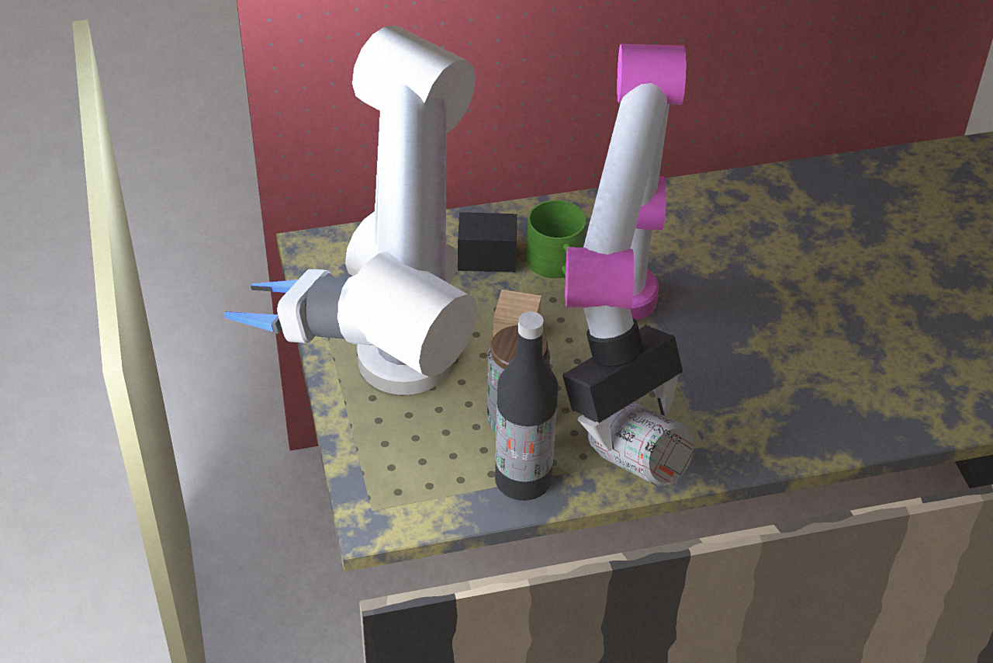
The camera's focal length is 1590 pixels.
Q: Of the mug at pixel (553, 236) and the jar at pixel (648, 445), is the latter farther from the camera? (Y/N)
A: N.
Q: The box at pixel (487, 242) and the bottle at pixel (526, 417): which of them is farther from the lens?
A: The box, by depth.
Q: Which one is farther, camera-wise: pixel (192, 85) or pixel (385, 123)?
A: Probably pixel (192, 85).
Q: Depth estimate for pixel (403, 65), please. Measure in m.
A: Depth: 1.90 metres.
